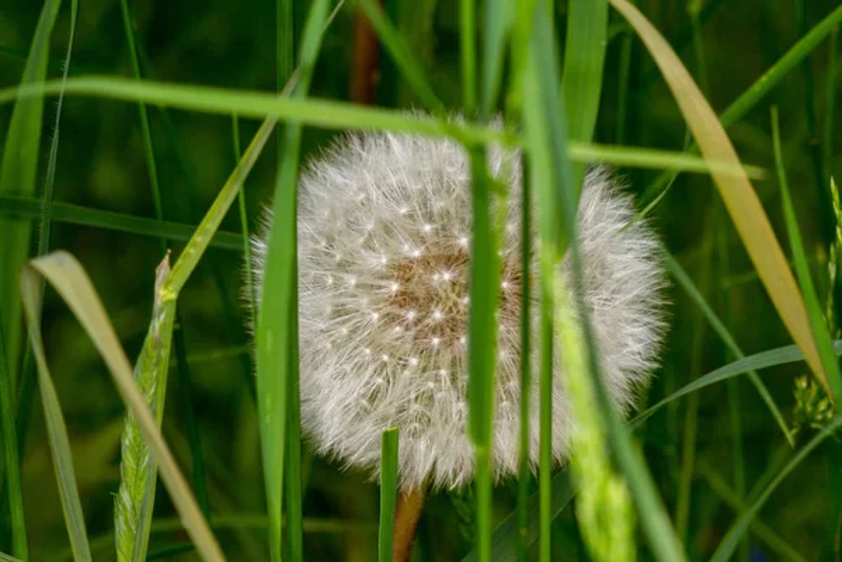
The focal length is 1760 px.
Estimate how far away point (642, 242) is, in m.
0.21
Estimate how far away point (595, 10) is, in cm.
16.8
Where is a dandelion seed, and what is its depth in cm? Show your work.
Position in the image: (438, 305)
Edge pixels: (258, 297), (660, 316)
Size in the image = √((660 − 258)² + (316 − 297)²) = 402 px
True size ≈ 4.7 cm
Depth = focal length × true size ÷ size in the image = 1760 × 4.7 ÷ 402 = 20.6 cm
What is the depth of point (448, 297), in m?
0.20
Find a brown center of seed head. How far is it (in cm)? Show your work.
Position in the image: (445, 295)
Edge pixels: (388, 302), (519, 285)
Size in the image = √((519 − 388)² + (302 − 285)²) = 132 px
True size ≈ 1.5 cm
Depth = focal length × true size ÷ size in the image = 1760 × 1.5 ÷ 132 = 20.0 cm
